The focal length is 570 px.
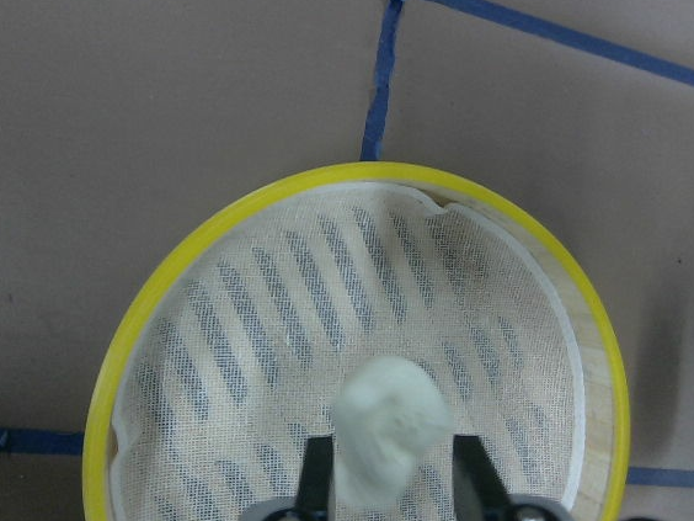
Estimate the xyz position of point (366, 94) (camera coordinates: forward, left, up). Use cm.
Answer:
(28.2, -0.9, 8.2)

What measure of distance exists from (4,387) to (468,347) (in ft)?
0.66

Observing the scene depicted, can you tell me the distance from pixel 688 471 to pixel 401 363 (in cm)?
20.8

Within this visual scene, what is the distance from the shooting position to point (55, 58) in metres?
0.24

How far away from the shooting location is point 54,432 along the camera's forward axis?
23.8cm

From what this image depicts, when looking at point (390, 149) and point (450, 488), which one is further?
point (390, 149)

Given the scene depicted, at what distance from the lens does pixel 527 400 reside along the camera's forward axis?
0.27 metres

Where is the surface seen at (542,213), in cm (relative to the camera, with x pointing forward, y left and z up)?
(30.9, -10.5, 2.5)

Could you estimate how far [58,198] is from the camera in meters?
0.24

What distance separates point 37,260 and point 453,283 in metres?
0.18

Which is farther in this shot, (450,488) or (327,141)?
(327,141)

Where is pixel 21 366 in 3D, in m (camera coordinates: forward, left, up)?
(0.236, 0.135, -0.044)

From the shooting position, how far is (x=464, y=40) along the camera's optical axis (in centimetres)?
29.8

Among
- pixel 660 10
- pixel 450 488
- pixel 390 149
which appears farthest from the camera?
pixel 660 10

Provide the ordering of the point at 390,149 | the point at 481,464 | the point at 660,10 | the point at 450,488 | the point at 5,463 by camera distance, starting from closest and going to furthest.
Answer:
1. the point at 481,464
2. the point at 450,488
3. the point at 5,463
4. the point at 390,149
5. the point at 660,10

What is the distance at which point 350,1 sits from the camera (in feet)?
0.92

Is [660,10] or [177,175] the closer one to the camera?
[177,175]

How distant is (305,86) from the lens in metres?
0.27

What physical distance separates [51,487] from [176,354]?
0.259 ft

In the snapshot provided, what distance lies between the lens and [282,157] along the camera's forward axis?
0.882ft

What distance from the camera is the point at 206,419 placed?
9.34 inches

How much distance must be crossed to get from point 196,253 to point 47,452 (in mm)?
110

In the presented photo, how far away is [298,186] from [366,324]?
74 mm
